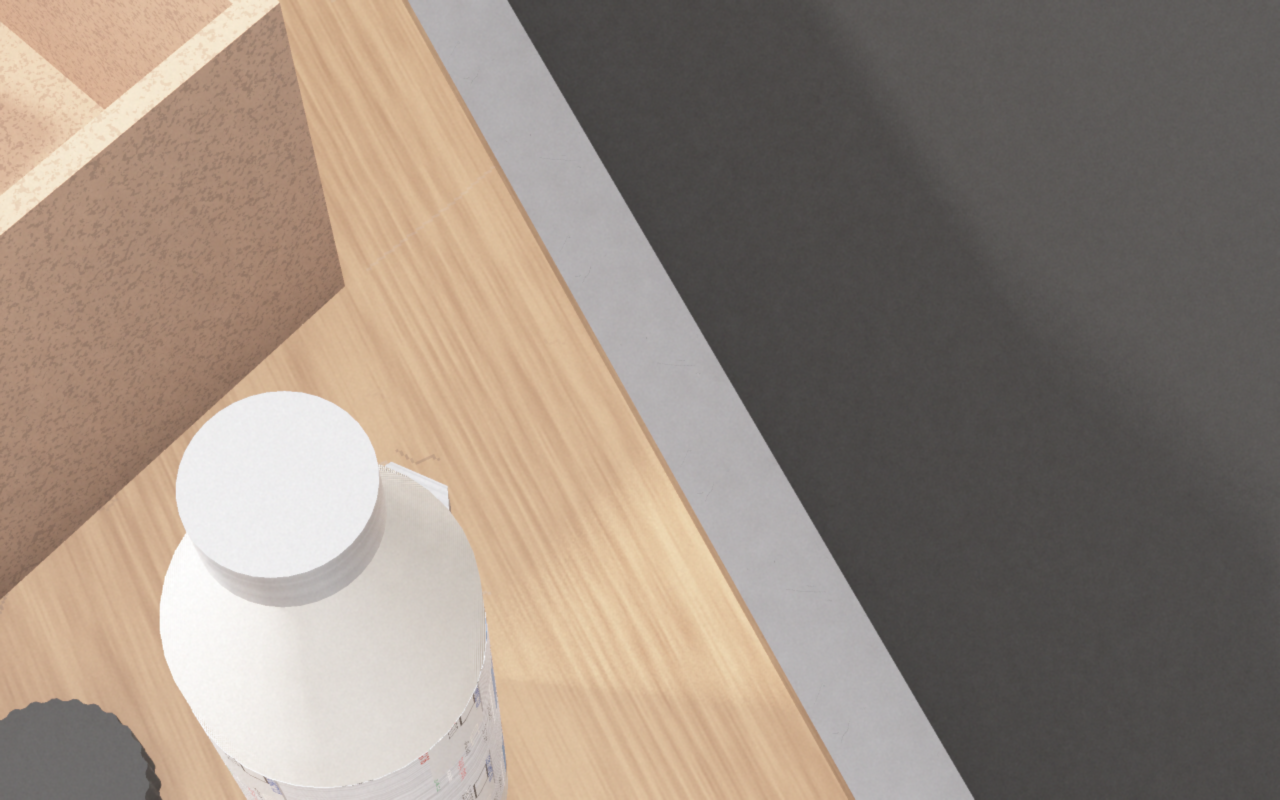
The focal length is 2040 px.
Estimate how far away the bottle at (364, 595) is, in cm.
34.4
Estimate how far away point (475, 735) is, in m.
0.38
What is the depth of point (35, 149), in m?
0.53
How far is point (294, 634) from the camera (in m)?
0.32
